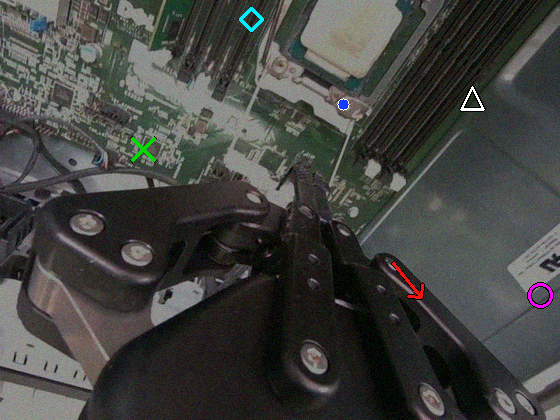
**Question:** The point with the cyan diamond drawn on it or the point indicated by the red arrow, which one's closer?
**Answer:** point indicated by the red arrow

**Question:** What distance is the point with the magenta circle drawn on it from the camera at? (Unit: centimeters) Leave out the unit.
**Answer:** 13.3

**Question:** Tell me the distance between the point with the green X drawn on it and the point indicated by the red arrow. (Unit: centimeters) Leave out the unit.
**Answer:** 19.2

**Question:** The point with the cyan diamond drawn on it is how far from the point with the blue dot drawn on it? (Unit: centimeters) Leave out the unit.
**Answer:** 7.0

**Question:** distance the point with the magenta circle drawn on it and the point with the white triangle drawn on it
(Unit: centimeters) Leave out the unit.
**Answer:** 12.8

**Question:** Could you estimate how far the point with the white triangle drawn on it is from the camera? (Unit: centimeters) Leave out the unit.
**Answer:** 20.9

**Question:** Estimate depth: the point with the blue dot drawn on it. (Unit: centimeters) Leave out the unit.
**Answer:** 20.6

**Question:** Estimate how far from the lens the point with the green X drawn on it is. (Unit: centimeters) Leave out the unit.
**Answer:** 22.8

